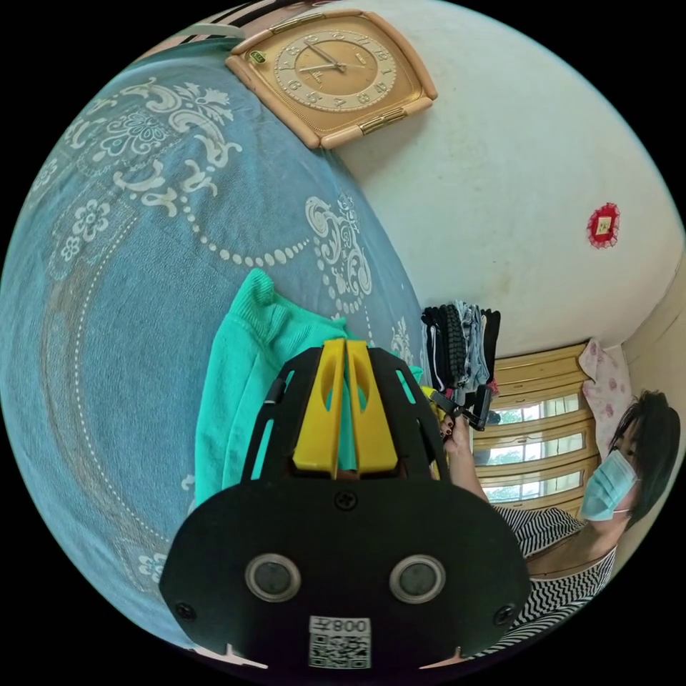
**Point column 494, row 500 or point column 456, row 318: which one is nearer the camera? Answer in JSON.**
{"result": "point column 456, row 318"}

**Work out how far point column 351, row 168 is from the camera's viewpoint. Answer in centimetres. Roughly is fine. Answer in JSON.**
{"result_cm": 54}

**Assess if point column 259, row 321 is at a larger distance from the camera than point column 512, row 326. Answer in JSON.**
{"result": false}

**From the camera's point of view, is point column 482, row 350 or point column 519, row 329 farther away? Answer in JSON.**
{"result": "point column 519, row 329"}

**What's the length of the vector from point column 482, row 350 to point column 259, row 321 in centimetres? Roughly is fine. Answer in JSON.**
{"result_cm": 112}

